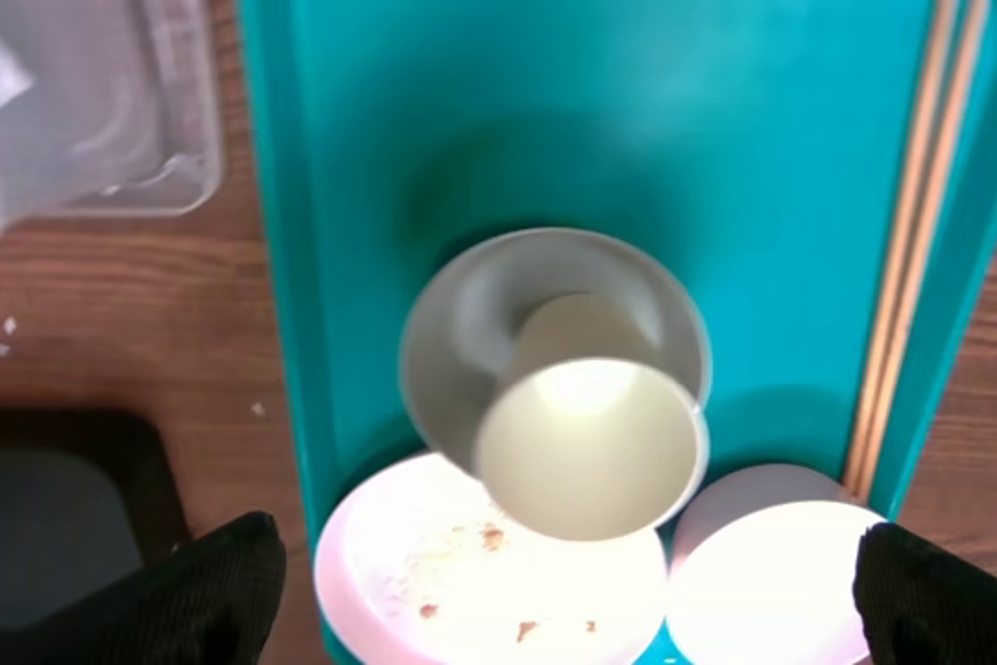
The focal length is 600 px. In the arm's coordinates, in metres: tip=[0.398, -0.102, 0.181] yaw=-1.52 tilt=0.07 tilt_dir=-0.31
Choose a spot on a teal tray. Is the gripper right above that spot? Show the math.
Teal tray: pixel (684, 126)
Spot straight below the gripper: (561, 268)
Offset right in the image ~ 0.050 m
Offset up in the image ~ 0.054 m
Image right, in the arm's axes = (cos(yaw), sin(yaw)) = (cos(-1.52), sin(-1.52)) = (0.051, -0.999)
Image up, in the arm's axes = (-sin(yaw), cos(yaw)) = (0.999, 0.051)
Move = offset right * image right + offset up * image up = 0.050 * (0.051, -0.999) + 0.054 * (0.999, 0.051) = (0.056, -0.047) m
Goal = tip + move = (0.398, -0.102) + (0.056, -0.047) = (0.454, -0.149) m
Distance to move = sqrt(0.056**2 + (-0.047)**2) = 0.073 m
Lined up (within 0.02 m)? 0.073 >= 0.02, so no
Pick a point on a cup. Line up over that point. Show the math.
Cup: pixel (593, 436)
Spot straight below the gripper: (561, 268)
Offset right in the image ~ 0.011 m
Offset up in the image ~ -0.041 m
Image right, in the arm's axes = (cos(yaw), sin(yaw)) = (cos(-1.52), sin(-1.52)) = (0.051, -0.999)
Image up, in the arm's axes = (-sin(yaw), cos(yaw)) = (0.999, 0.051)
Move = offset right * image right + offset up * image up = 0.011 * (0.051, -0.999) + (-0.041) * (0.999, 0.051) = (-0.040, -0.013) m
Goal = tip + move = (0.398, -0.102) + (-0.040, -0.013) = (0.358, -0.115) m
Distance to move = sqrt((-0.040)**2 + (-0.013)**2) = 0.042 m
Lined up to begin with (within 0.02 m)? 0.042 >= 0.02, so no
